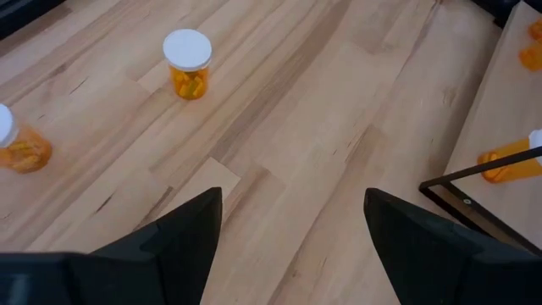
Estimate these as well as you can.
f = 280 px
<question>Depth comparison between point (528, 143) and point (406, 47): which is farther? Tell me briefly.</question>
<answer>Looks like point (406, 47).</answer>
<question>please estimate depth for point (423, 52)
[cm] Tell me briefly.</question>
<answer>Maybe 43.7 centimeters.</answer>
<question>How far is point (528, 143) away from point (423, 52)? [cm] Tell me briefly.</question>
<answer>Around 22.7 centimeters, point to point.</answer>
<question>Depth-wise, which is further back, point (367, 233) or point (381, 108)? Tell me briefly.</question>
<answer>Point (381, 108) is the farther one.</answer>
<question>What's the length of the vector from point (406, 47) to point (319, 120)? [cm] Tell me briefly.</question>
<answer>Around 21.6 centimeters, point to point.</answer>
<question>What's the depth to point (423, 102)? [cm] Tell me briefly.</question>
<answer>Estimated at 40.0 centimeters.</answer>
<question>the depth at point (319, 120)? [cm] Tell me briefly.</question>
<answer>Roughly 35.0 centimeters from the viewpoint.</answer>
